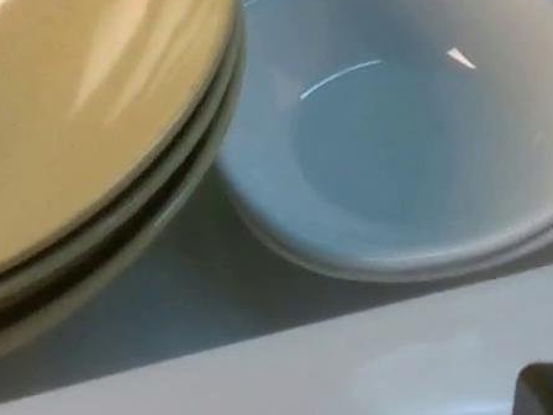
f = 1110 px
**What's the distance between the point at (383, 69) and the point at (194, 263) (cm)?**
10.1

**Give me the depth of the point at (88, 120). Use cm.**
36.7

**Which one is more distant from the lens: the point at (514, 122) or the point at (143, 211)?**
point at (514, 122)

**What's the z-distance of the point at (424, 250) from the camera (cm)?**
35.8

